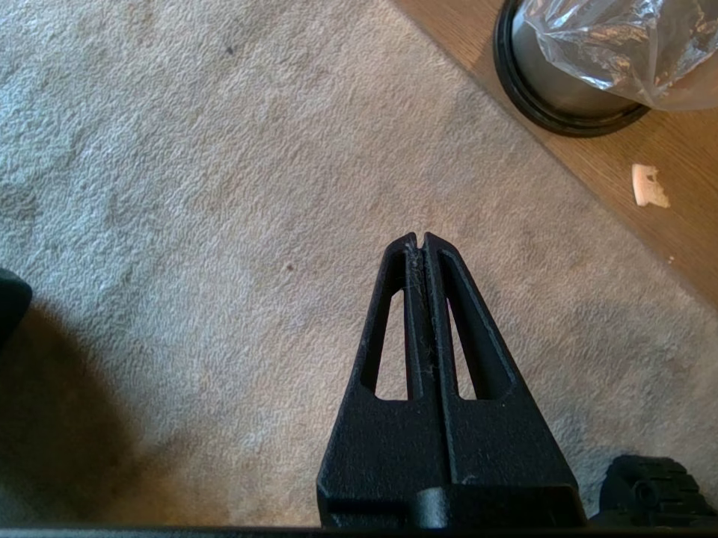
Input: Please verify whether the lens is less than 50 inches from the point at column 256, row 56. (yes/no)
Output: Yes
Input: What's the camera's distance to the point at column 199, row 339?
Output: 24.9 inches
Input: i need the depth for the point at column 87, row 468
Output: 25.3 inches
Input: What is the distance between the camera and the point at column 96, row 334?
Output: 25.1 inches
